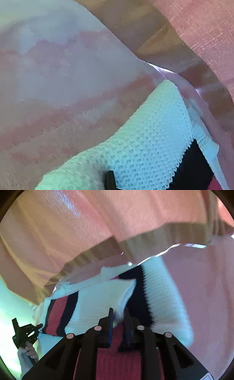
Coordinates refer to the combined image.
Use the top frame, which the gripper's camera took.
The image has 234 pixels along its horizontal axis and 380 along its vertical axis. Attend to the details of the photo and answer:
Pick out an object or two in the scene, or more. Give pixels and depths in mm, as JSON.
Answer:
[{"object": "tan ribbed hem", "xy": [211, 90], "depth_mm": 282}, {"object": "white knit garment", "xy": [160, 138], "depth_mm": 163}]

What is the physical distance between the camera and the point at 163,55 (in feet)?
0.93

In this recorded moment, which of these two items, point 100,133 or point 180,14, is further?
point 180,14

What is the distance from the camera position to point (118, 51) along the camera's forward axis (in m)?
0.27

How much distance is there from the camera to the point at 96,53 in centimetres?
23.9

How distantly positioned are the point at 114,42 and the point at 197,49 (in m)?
0.12

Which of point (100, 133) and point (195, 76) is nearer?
point (100, 133)

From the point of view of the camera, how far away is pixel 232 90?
25.6 centimetres

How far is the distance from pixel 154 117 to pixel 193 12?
0.16 m

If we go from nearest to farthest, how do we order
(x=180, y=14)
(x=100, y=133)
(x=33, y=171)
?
(x=33, y=171) < (x=100, y=133) < (x=180, y=14)

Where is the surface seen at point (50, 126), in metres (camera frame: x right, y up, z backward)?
(-0.056, -0.026, -0.150)

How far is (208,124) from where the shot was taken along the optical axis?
1.035ft

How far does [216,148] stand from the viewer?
257 mm

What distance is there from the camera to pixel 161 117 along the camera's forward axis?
0.18 meters

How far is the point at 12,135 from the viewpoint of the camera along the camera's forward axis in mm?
126

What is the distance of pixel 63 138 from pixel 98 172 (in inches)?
2.28

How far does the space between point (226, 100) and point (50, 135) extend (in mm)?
273

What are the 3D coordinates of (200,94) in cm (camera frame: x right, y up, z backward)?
(14.5, 0.6, -30.3)
